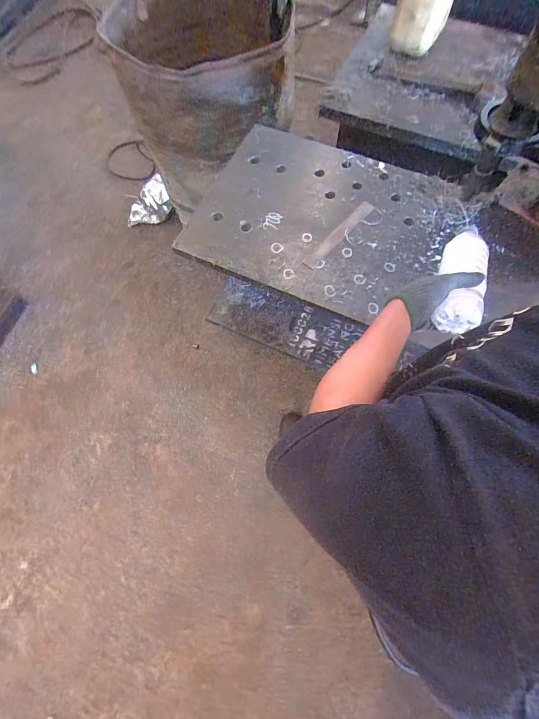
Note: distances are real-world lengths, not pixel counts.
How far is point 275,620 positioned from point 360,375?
119.9cm

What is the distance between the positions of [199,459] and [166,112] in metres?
1.22

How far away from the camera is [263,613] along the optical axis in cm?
121.6

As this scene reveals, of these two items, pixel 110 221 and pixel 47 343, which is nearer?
pixel 47 343

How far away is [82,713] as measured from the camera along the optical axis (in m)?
1.13

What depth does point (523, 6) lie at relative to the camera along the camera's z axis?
1025 mm

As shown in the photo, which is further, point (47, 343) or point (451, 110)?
point (47, 343)

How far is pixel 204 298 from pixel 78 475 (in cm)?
93.3

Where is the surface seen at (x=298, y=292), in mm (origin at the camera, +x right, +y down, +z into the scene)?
(64, -145, 737)

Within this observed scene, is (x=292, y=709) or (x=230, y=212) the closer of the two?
(x=230, y=212)

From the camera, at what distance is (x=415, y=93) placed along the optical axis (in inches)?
37.79

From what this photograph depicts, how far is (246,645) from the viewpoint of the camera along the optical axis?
1.18 meters

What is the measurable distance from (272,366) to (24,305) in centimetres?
128.5

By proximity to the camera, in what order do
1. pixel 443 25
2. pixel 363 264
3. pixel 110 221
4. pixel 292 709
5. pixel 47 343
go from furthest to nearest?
pixel 110 221 > pixel 47 343 > pixel 292 709 > pixel 443 25 > pixel 363 264

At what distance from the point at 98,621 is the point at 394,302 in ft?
4.87

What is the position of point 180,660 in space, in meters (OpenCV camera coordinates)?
(-0.307, 1.042, 1.175)

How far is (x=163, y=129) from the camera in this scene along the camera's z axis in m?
1.14

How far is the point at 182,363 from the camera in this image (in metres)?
1.51

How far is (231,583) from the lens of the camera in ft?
4.11

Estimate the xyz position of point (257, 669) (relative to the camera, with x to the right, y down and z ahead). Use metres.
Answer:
(-0.041, 1.057, 1.159)

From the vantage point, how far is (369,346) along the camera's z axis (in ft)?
1.53

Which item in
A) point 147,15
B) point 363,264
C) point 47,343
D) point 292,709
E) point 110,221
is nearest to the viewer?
point 363,264

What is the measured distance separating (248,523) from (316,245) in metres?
1.07
